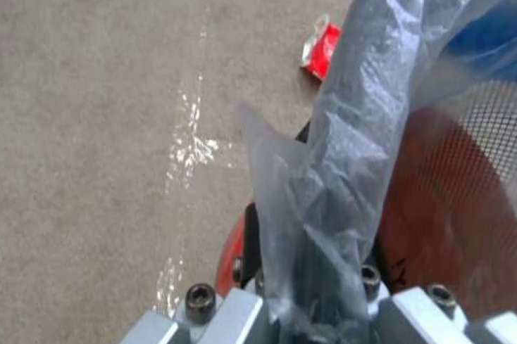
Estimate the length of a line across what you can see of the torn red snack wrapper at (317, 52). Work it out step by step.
True size ≈ 11.8 cm
Opposite edges: (311, 72), (329, 18)
Apparent size = √((329 - 311)² + (72 - 18)²) = 57 px
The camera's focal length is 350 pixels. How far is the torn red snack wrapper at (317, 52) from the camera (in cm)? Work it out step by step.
Distance from the camera = focal length × true size / apparent size = 350 × 11.8 / 57 = 72.5 cm
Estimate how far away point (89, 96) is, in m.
0.614
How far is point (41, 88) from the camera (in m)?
0.607
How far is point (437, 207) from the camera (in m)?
0.227
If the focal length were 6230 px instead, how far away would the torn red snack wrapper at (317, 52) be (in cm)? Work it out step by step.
Distance from the camera = focal length × true size / apparent size = 6230 × 11.8 / 57 = 1289.7 cm
